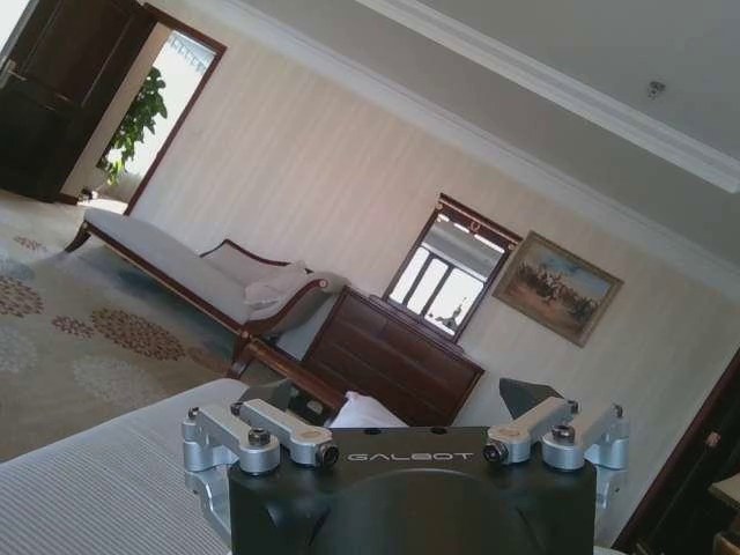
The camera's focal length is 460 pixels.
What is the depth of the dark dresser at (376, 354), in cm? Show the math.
True size ≈ 112.9 cm
Opposite edges: (324, 324), (462, 404)
Size in the image = √((462 - 324)² + (404 - 324)²) = 160 px
Distance = focal length × true size / size in the image = 460 × 112.9 / 160 = 324.6 cm
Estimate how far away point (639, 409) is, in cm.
347.3
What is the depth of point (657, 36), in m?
2.00
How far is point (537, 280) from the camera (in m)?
3.61
